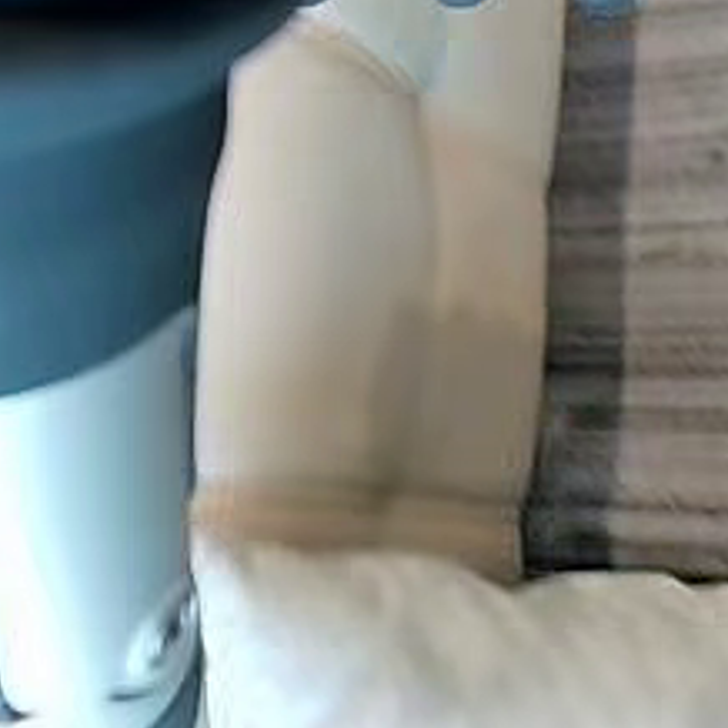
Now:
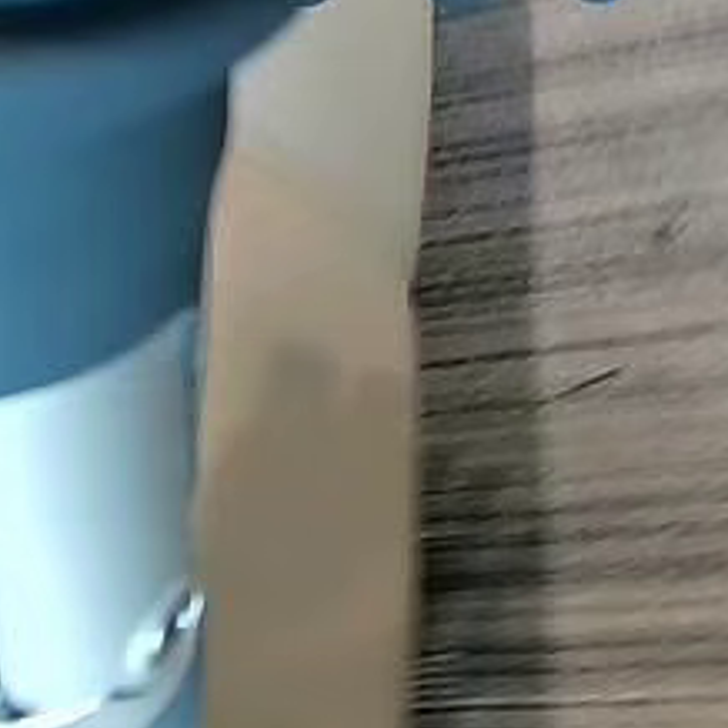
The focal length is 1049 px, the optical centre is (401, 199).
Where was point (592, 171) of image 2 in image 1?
[674, 103]
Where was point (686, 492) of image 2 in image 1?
[713, 327]
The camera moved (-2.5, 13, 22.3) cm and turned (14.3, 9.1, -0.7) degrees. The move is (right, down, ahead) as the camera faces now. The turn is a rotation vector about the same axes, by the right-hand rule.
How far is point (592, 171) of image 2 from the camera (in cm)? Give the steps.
In image 1: (674, 103)
Lens distortion: small
Without the rotation = (674, 103) rotated by (-14.3, -9.1, 0.7) degrees = (502, 368)
Shift in y = 368 - 171 = 197 px
Pixels from centre = 368 - 199 = 169 px
Depth = (focal length * move down - pixels from centre * move ahead) / shift = (1049 * 13 - 169 * 22.3) / 197 = (13637 - 3768.7) / 197 = 9868.3 / 197 = 50.1 cm
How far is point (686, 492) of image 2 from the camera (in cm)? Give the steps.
In image 1: (713, 327)
Lens distortion: small
Without the rotation = (713, 327) rotated by (-14.3, -9.1, 0.7) degrees = (548, 601)
Shift in x = 548 - 686 = -138 px
Pixels from centre = 548 - 401 = 147 px
Depth = (focal length * move right - pixels from centre * move ahead) / shift = (1049 * (-2.5) - 147 * 22.3) / (-138) = (-2622.5 - 3278.1) / (-138) = -5900.6 / (-138) = 42.8 cm
